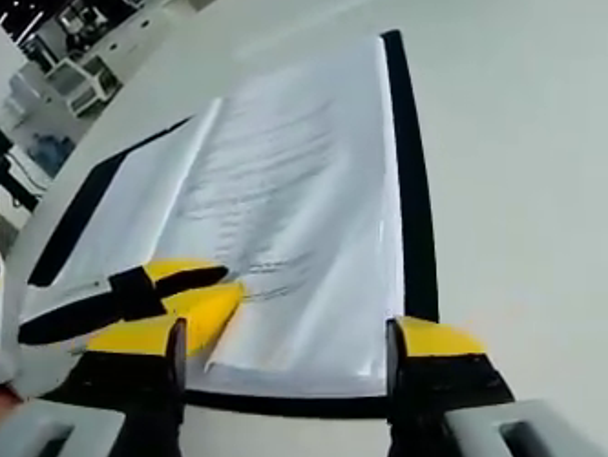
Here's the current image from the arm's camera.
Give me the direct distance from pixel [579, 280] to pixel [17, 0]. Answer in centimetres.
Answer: 600.4
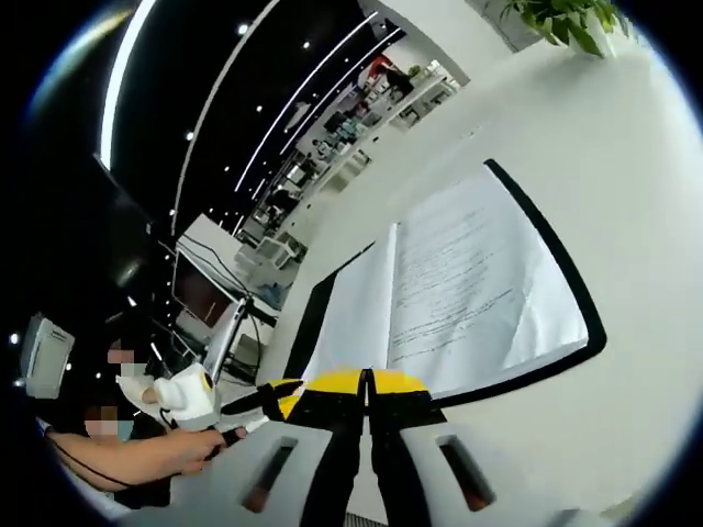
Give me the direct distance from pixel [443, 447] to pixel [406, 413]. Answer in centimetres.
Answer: 1.9
